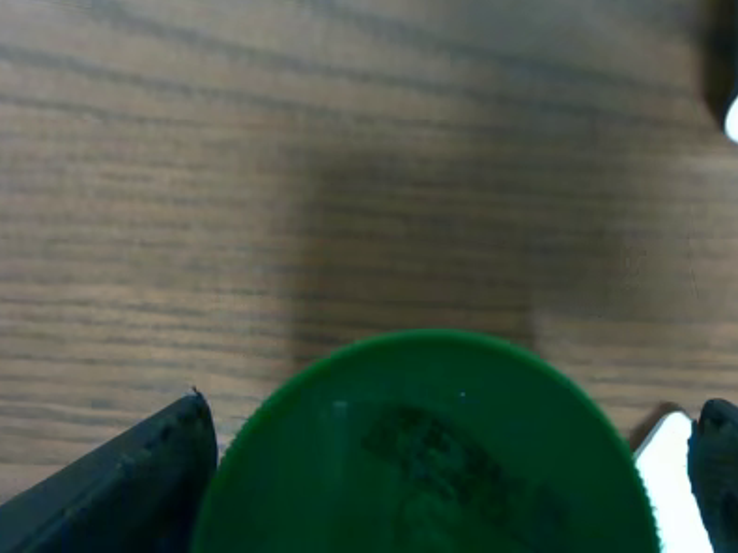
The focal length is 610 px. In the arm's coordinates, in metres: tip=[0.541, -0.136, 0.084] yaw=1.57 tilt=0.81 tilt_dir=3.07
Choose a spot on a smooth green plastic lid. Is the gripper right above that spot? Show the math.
Smooth green plastic lid: at (432, 447)
Going straight down, the gripper lands at: (449, 432)
Offset right in the picture ≈ -0.003 m
Offset up in the picture ≈ -0.002 m
Picture right, in the arm's axes = (cos(yaw), sin(yaw)) = (cos(1.57), sin(1.57)) = (0.001, 1.000)
Picture up, in the arm's axes = (-sin(yaw), cos(yaw)) = (-1.000, 0.001)
Move = offset right × picture right + offset up × picture up = -0.003 × (0.001, 1.000) + (-0.002) × (-1.000, 0.001) = (0.002, -0.003) m
New position = tip + move = (0.541, -0.136) + (0.002, -0.003) = (0.543, -0.139) m
Length of the move = √(0.002² + (-0.003)²) = 0.004 m
Lined up (within 0.02 m)? 0.004 < 0.02, so yes
